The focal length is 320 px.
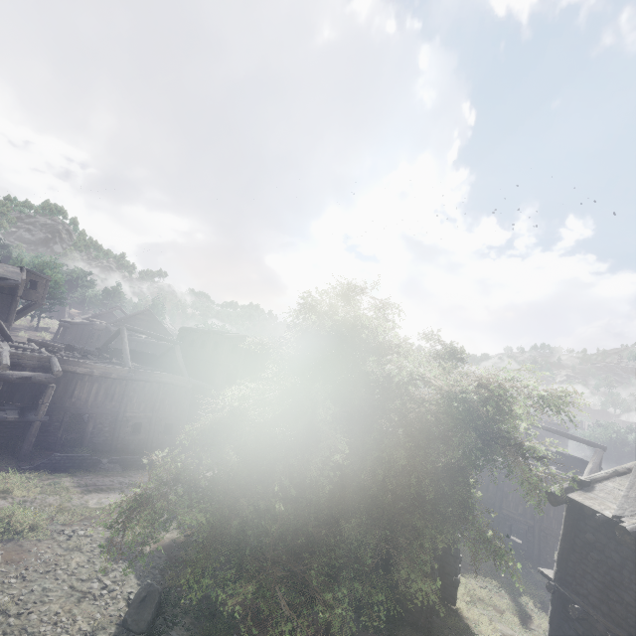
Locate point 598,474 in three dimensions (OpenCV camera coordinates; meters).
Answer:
(9.31, 5.19, 10.55)

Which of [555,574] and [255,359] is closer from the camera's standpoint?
[555,574]

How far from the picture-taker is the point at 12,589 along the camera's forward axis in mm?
9203

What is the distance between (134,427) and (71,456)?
8.30 m

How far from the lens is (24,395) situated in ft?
62.8

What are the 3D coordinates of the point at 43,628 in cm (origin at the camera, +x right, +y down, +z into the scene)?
(-721, 815, 834)

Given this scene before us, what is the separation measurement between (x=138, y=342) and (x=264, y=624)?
3563cm

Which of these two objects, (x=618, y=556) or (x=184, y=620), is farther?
(x=184, y=620)

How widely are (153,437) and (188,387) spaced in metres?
4.44

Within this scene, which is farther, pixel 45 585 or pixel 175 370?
pixel 175 370

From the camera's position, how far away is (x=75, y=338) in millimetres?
43125

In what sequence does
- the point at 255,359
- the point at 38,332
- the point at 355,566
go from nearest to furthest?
the point at 355,566 → the point at 255,359 → the point at 38,332

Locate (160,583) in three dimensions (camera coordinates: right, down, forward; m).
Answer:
(-5.46, 9.22, 11.03)

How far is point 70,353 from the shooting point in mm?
23422

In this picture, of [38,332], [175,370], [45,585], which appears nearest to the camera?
[45,585]

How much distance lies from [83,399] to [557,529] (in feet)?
105

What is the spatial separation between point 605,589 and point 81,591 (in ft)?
50.5

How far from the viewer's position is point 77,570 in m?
10.6

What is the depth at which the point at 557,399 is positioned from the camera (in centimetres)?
850

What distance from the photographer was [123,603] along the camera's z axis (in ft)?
32.0

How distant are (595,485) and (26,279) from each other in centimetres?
4600

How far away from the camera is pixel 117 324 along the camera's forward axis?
39312mm

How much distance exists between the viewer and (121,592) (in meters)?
10.2
